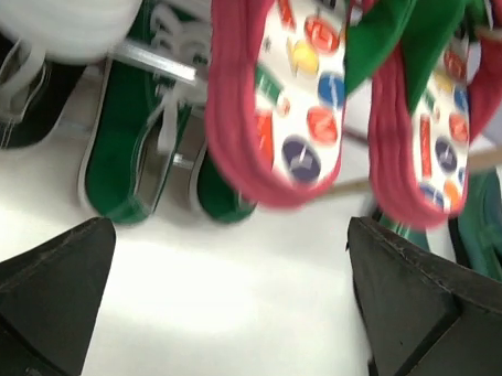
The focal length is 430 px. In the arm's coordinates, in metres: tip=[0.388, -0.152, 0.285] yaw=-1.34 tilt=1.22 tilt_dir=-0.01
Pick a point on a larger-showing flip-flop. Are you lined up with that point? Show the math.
Larger-showing flip-flop: pixel (289, 61)
Going straight down, the gripper lands at: (68, 265)
Offset right in the image ≈ 0.064 m
Offset up in the image ≈ 0.104 m
Image right, in the arm's axes = (cos(yaw), sin(yaw)) = (cos(-1.34), sin(-1.34)) = (0.229, -0.973)
Image up, in the arm's axes = (-sin(yaw), cos(yaw)) = (0.973, 0.229)
Move = offset right × image right + offset up × image up = 0.064 × (0.229, -0.973) + 0.104 × (0.973, 0.229) = (0.116, -0.038) m
Target = tip + move = (0.388, -0.152) + (0.116, -0.038) = (0.504, -0.190) m
Distance to move = √(0.116² + (-0.038)²) = 0.122 m
Lined up (within 0.02 m)? 0.122 ≥ 0.02, so no
